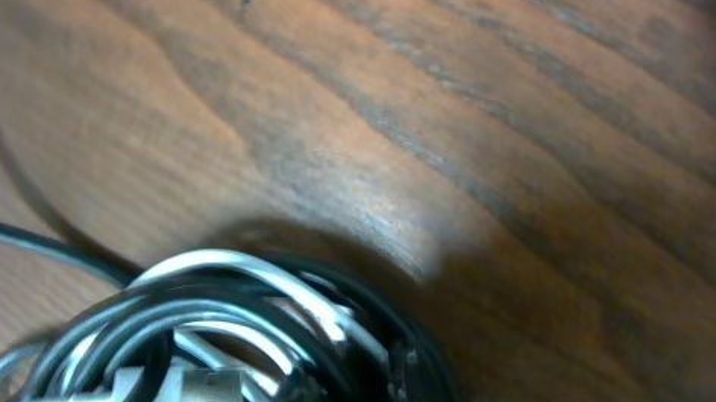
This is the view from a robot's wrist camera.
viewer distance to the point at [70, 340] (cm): 10.9
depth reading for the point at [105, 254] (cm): 12.0
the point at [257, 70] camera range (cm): 10.8
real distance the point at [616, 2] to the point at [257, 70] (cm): 7.1
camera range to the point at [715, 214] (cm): 8.7
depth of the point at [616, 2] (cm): 9.0
